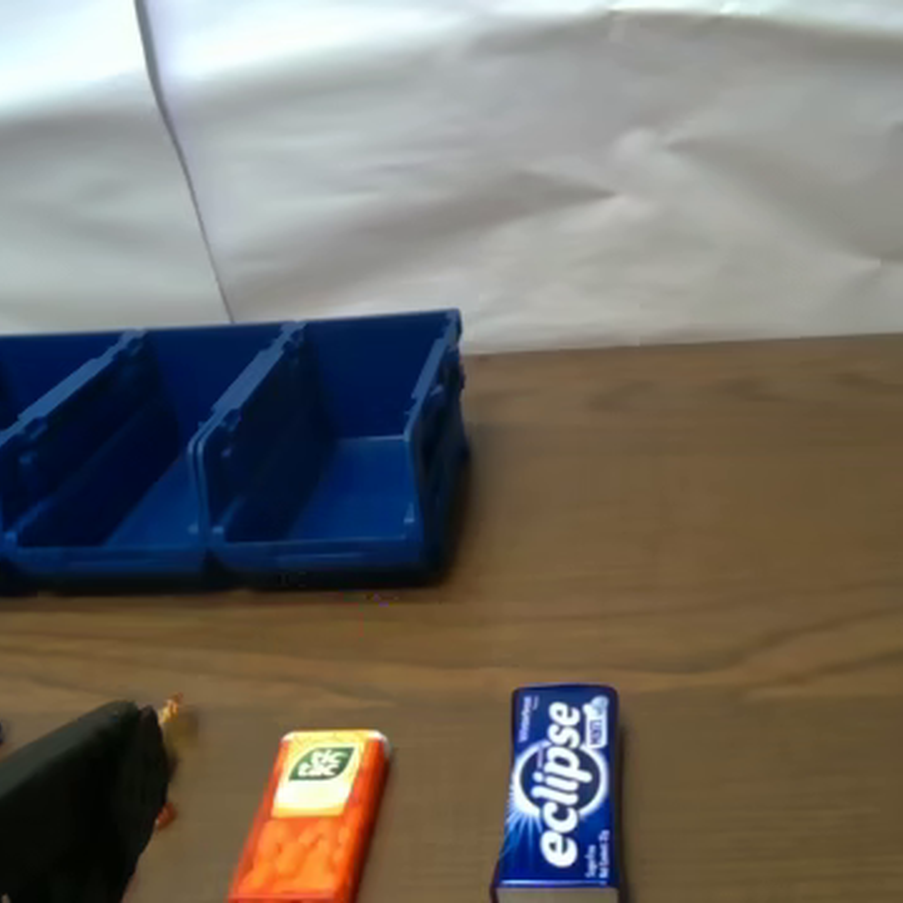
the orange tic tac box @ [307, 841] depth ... 10.3 inches
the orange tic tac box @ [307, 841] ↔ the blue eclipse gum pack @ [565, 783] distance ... 3.4 inches
